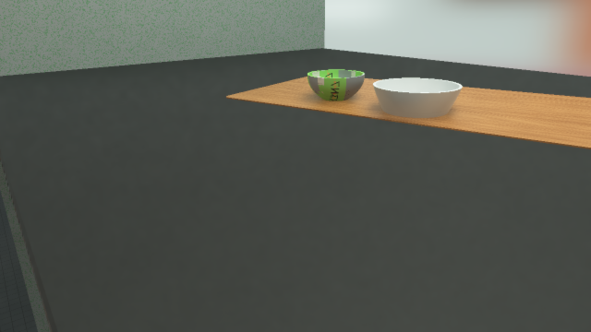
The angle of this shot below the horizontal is 20 deg.
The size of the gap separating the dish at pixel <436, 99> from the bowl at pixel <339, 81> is 3 centimetres.
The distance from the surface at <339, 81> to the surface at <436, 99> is 14 centimetres.
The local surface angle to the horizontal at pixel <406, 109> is 65 deg.
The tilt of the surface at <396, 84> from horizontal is 69 deg.
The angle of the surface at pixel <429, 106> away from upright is 24 deg.
